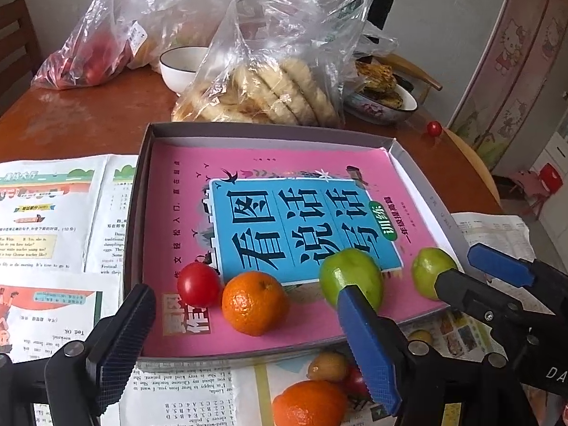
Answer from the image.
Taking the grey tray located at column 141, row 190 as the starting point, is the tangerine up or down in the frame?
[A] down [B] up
A
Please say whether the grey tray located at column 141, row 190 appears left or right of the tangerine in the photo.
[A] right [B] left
B
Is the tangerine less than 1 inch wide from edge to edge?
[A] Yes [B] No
B
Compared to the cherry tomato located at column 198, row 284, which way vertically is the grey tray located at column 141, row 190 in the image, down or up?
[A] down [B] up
B
